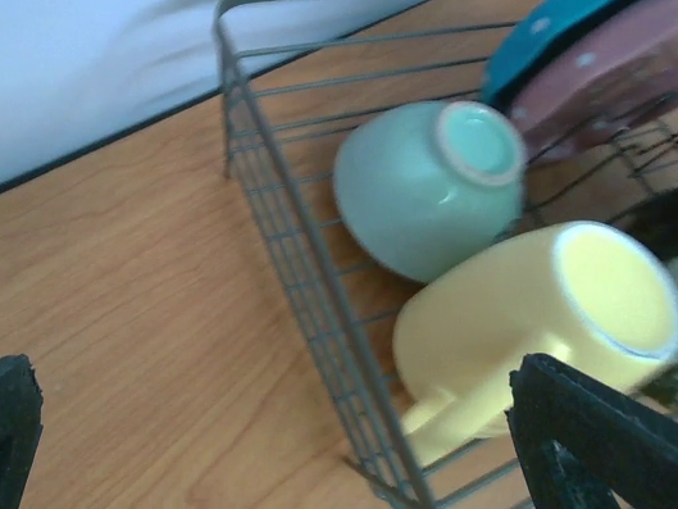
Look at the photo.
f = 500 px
Q1. If this image were projected onto a see-through screen, is the glossy yellow mug on the right or left for viewers behind the screen?
A1. left

Q2. Would the glossy yellow mug sit on the left once the photo is rotated through 180 degrees?
A2. yes

